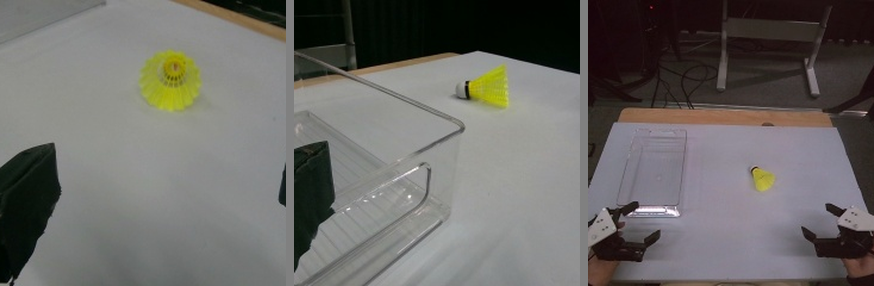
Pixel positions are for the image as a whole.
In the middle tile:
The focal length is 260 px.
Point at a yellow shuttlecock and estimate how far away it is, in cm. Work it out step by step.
Position in the image: (486, 87)
Endpoints: (456, 86), (507, 86)
Apparent span = 507 - 456 = 51 px
Physical span: about 7.8 cm
Distance = focal length * physical span / apparent span = 260 * 7.8 / 51 = 39.8 cm
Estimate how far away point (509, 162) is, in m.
0.27
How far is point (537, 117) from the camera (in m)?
0.38
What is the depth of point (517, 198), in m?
0.23
